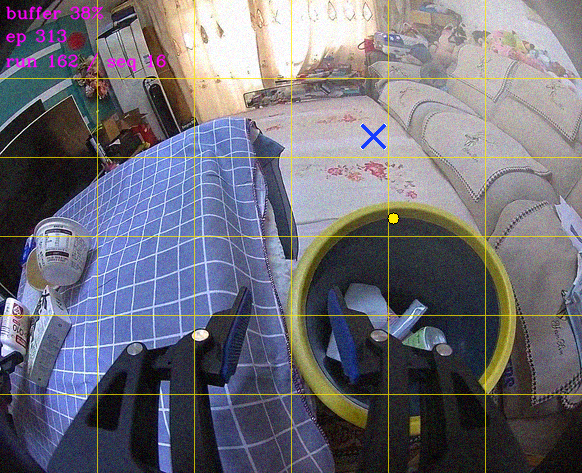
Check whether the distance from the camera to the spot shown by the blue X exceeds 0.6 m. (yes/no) yes
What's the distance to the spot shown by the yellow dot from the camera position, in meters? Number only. 0.234
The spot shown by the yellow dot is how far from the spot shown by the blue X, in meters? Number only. 1.279
